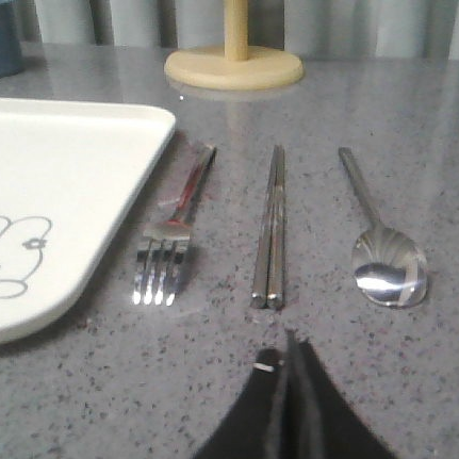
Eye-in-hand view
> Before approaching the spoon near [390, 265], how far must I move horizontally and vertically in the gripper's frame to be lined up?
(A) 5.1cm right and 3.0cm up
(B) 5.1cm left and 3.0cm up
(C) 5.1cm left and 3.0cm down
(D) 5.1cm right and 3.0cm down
(D) 5.1cm right and 3.0cm down
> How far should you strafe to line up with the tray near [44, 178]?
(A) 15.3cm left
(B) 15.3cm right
(A) 15.3cm left
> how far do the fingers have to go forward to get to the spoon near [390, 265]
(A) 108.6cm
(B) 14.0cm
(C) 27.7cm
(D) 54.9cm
(B) 14.0cm
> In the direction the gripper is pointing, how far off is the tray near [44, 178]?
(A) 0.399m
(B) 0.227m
(B) 0.227m
